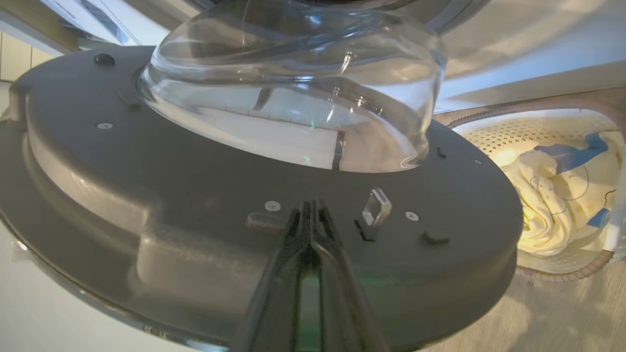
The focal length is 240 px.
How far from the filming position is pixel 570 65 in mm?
263

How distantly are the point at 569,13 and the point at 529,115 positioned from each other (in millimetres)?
195

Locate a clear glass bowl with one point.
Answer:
(293, 98)

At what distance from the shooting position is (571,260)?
314 millimetres

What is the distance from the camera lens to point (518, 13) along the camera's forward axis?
9.08 inches

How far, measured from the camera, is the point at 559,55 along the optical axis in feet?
0.845

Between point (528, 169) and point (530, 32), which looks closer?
point (530, 32)

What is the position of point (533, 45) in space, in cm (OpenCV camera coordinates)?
(25.3, -14.7, 26.2)

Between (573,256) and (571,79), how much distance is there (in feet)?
0.779

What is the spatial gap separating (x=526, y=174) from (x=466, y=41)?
0.762 ft

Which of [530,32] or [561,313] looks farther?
[561,313]

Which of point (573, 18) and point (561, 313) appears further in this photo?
point (561, 313)

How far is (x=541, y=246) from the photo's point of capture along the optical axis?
321 mm

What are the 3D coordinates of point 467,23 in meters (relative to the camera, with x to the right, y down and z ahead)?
(0.178, -0.172, 0.267)

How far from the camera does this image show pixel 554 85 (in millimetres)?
311

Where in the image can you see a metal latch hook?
(376,208)

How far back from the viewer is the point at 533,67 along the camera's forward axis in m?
0.296

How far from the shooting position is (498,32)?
266 millimetres

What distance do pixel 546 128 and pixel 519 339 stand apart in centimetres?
38.4
